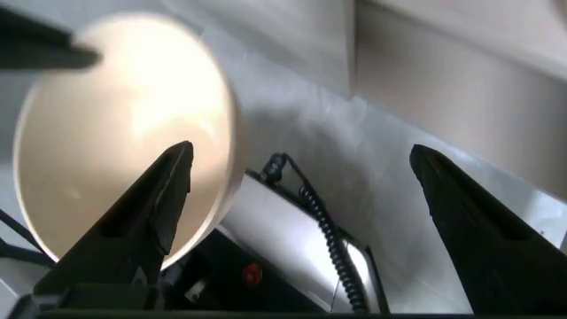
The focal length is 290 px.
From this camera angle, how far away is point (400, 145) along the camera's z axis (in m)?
0.599

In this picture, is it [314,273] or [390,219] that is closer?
[314,273]

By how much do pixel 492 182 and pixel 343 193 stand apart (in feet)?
0.932

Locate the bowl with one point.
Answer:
[116, 133]

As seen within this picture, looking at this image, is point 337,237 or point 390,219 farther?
point 390,219

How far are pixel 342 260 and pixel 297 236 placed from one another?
7.2cm

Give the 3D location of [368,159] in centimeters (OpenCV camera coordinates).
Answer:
(18.3, 0.2, 61.7)

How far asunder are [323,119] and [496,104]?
1.027 ft

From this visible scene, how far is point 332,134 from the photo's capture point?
0.641m

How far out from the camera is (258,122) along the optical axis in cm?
69.4

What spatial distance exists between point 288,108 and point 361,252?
37.7 centimetres

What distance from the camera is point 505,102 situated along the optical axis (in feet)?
1.471

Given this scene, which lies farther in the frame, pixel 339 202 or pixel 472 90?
pixel 339 202

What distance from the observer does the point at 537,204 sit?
0.532m

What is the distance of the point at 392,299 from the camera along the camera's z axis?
598mm

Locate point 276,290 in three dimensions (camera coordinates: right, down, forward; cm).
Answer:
(-0.9, 20.0, 43.9)

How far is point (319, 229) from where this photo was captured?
1.349 feet

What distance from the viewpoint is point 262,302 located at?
0.447 metres
